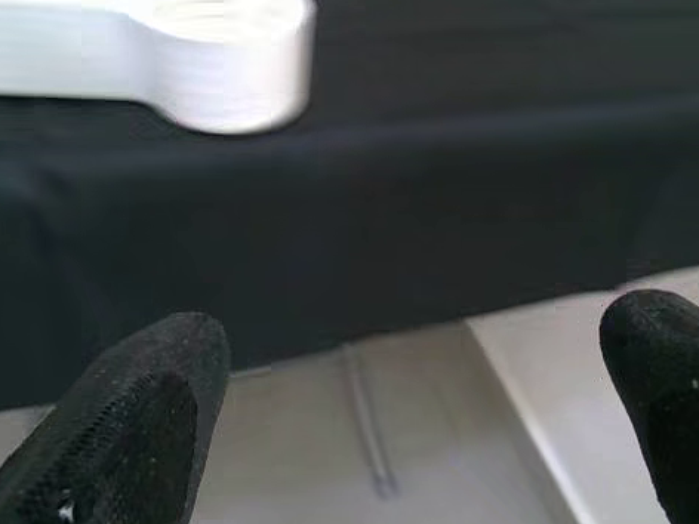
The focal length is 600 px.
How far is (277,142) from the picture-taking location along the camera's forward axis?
0.770 ft

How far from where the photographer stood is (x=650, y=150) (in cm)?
29.5

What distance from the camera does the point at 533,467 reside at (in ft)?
3.430

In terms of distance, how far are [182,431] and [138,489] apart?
0.48 inches

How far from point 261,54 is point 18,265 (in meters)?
0.119

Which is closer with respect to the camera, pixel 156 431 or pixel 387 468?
pixel 156 431

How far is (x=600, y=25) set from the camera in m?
0.365

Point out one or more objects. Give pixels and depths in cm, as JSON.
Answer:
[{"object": "thin metal leg", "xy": [366, 421], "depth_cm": 109.3}]

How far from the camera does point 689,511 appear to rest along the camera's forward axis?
2.99 inches

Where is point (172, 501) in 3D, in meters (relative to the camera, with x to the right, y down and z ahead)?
(-0.022, 0.030, 0.077)

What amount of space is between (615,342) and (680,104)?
252mm

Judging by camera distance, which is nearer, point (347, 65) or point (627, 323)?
point (627, 323)

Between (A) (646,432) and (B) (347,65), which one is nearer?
(A) (646,432)

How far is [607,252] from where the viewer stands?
33.3 centimetres

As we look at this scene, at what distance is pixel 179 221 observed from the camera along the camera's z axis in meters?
0.233

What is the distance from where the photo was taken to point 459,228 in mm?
283

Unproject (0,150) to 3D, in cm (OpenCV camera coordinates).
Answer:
(-12.3, -3.9, 21.3)

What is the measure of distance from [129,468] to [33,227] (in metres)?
0.178
